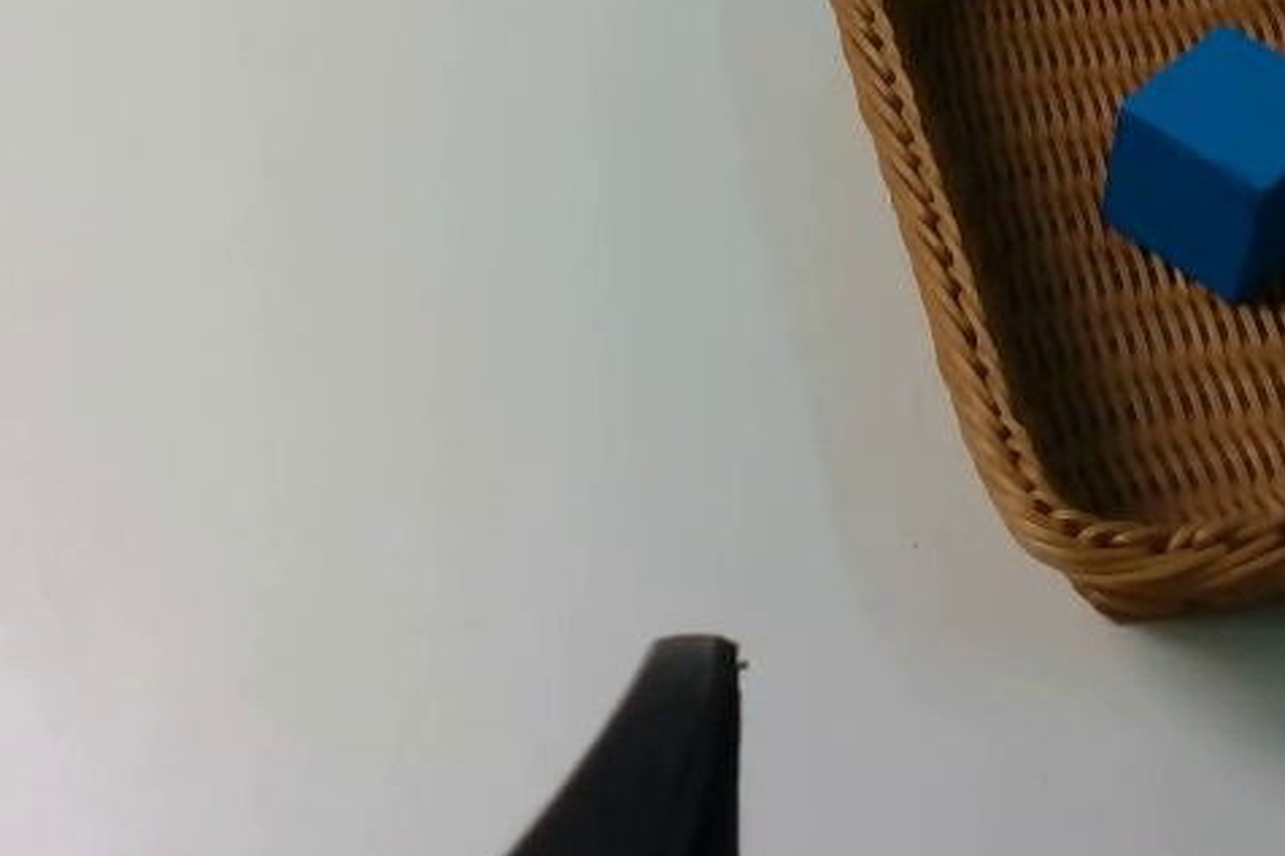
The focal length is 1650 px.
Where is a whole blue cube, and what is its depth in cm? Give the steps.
Pixel: (1232, 149)
Edges: (1171, 261), (1284, 58)
Apparent size = √((1284 − 1171)² + (261 − 58)²) = 232 px
Physical size ≈ 6.7 cm
Distance from the camera = focal length × physical size / apparent size = 1650 × 6.7 / 232 = 47.7 cm
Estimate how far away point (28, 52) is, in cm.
58.8
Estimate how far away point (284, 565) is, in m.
0.456
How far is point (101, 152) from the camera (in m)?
0.556
